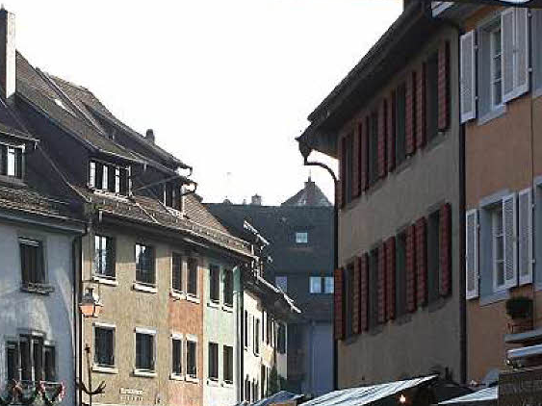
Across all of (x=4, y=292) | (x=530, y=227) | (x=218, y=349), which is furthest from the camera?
(x=218, y=349)

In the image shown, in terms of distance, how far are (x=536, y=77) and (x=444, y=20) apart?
4.26 meters

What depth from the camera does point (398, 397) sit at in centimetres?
2367

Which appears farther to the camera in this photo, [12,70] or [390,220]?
[12,70]

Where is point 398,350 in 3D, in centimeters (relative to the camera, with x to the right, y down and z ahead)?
(231, 268, 4030)

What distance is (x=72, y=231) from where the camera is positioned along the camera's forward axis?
6614cm

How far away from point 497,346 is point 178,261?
41.0 meters

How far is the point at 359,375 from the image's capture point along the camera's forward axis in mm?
44907

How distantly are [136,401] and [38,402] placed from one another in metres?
5.98

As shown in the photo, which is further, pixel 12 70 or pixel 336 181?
pixel 12 70

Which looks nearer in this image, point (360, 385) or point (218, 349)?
point (360, 385)

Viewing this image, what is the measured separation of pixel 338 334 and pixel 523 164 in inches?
670

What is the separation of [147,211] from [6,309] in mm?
9921

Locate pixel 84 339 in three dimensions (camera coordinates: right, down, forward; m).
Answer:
(-5.62, 4.10, 66.64)

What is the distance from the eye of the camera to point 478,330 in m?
33.4

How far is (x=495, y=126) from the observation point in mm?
32403

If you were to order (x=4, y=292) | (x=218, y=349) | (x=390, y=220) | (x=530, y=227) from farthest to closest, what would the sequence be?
(x=218, y=349) → (x=4, y=292) → (x=390, y=220) → (x=530, y=227)

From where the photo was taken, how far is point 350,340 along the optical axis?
46050 millimetres

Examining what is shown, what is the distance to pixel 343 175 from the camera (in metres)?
47.7

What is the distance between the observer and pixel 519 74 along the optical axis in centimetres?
3100

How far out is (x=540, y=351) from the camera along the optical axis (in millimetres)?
28176

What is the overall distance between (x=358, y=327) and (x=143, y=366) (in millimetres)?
25558

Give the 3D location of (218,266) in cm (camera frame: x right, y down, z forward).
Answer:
(-184, 222, 7678)
